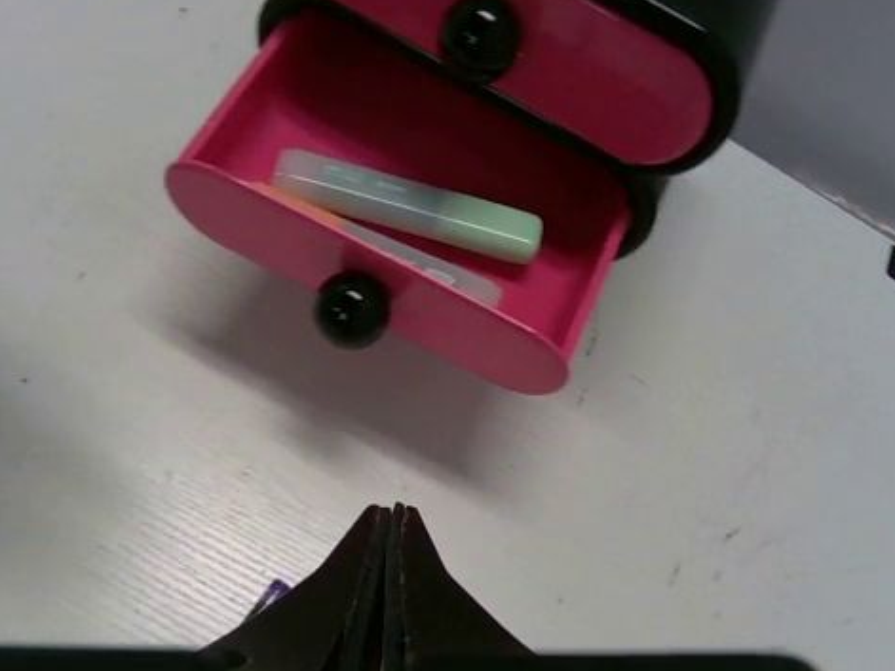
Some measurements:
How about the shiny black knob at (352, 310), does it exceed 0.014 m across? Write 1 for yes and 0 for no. 1
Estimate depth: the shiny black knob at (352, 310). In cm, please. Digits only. 28.5
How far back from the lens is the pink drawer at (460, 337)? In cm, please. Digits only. 30.0
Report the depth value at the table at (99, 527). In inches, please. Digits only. 12.4
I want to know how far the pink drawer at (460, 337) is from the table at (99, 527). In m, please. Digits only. 0.172
